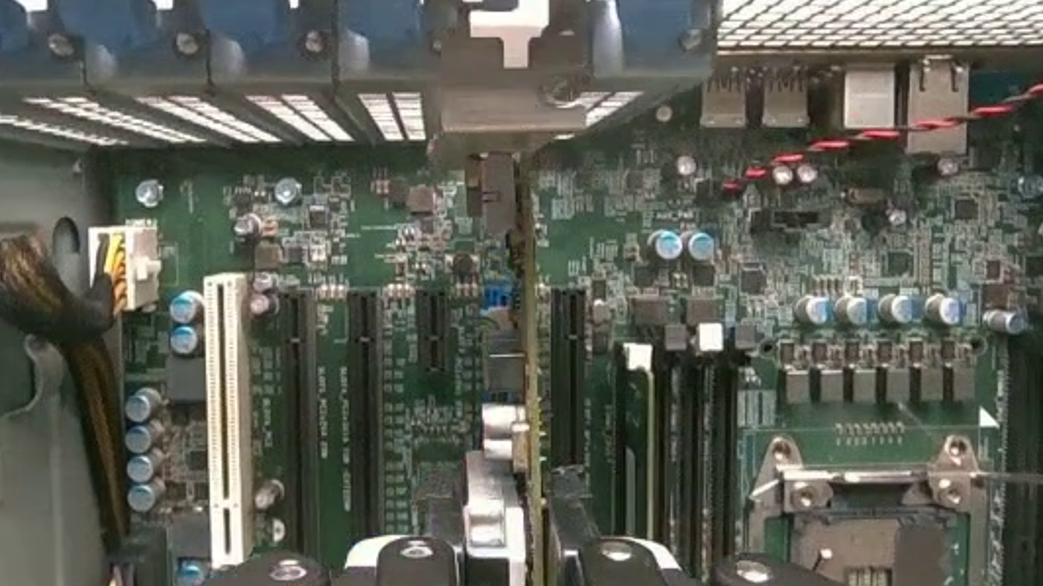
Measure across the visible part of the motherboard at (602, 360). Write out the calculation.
Actual span ~ 28.0 cm
Edge pixels: (124, 360), (1036, 360)
Apparent span = 1036 - 124 = 912 px
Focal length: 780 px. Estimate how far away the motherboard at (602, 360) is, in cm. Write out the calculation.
Distance from the camera = focal length * actual span / apparent span = 780 * 28.0 / 912 = 23.9 cm
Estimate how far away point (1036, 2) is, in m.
0.159
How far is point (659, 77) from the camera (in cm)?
12.7
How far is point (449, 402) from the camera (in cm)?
23.8
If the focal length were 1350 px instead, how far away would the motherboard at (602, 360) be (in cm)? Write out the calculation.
Distance from the camera = focal length * actual span / apparent span = 1350 * 28.0 / 912 = 41.4 cm
